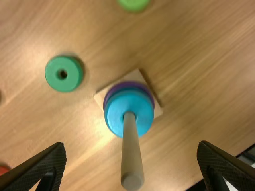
Checking: how far is pixel (185, 145) from my camera right now? (in centimetres) A rough figure will do. Answer: About 29 cm.
Where along the depth axis is the peg at pixel (131, 155), counting from the camera? (in centimetres) A rough figure will do. Answer: About 11 cm.
Is it more than 70 cm from the camera to pixel (21, 153)? (yes/no) Answer: No.
what is the distance from camera to pixel (105, 10) minus the distance to pixel (118, 108)
(in centimetres) A rough figure will do. Answer: About 5 cm.
Seen from the camera, which is farther off, pixel (112, 14) or pixel (36, 160)? Answer: Pixel (112, 14).
I want to know how far pixel (147, 51) is from the camera. (in centimetres) A rough figure will do. Answer: About 26 cm.
How far apart, point to point, are pixel (21, 153) and the peg at pixel (131, 155)? (in centimetres) A rough figure will do. Answer: About 28 cm.
